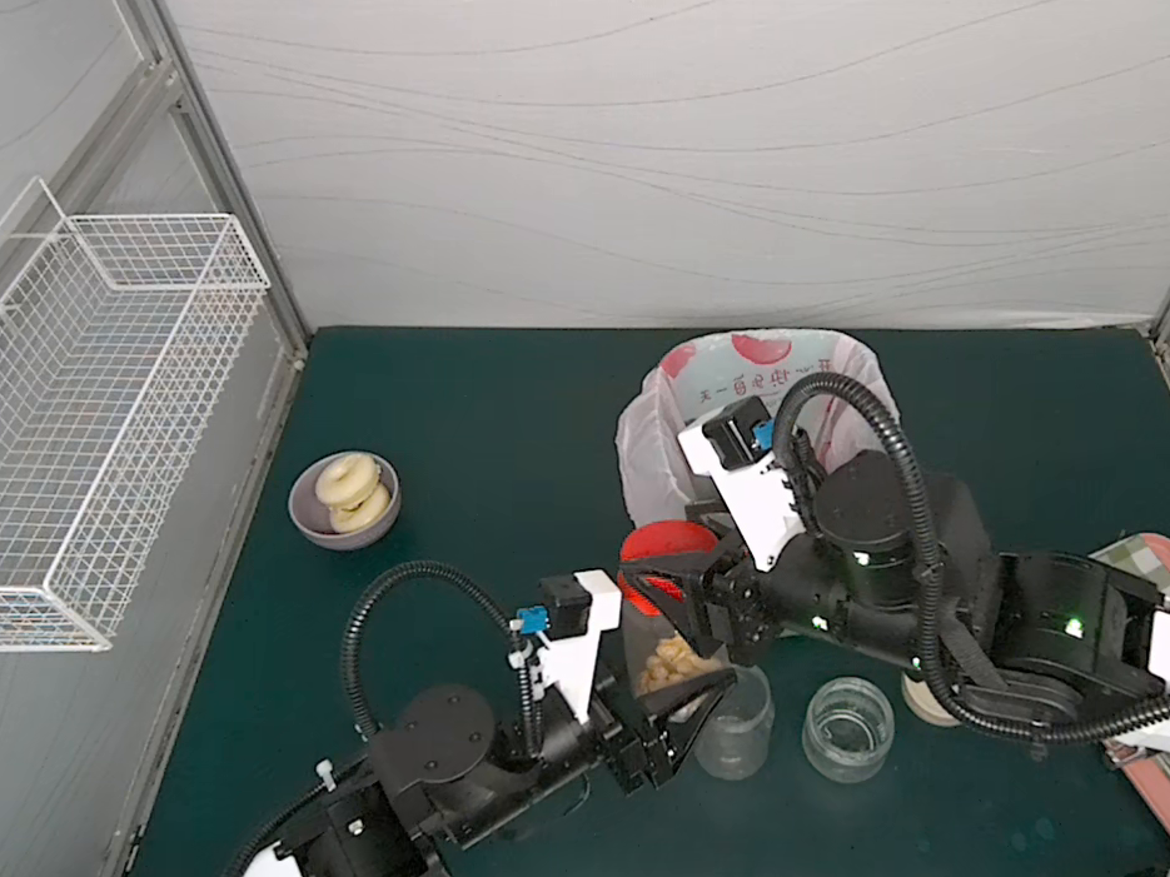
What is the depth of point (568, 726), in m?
0.593
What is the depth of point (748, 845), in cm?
83.8
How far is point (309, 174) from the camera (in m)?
1.071
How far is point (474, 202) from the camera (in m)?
1.127
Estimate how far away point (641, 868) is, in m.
0.845
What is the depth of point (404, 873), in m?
0.535
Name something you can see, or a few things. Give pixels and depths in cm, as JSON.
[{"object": "beige lid glass peanut jar", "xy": [849, 727], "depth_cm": 89.3}, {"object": "grey bowl with buns", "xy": [345, 501], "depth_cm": 98.3}]
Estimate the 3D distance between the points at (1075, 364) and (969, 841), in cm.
65.8
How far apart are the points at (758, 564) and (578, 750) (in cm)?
19.1
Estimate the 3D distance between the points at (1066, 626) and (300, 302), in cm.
108.4
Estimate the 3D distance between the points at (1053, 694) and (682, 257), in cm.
85.7
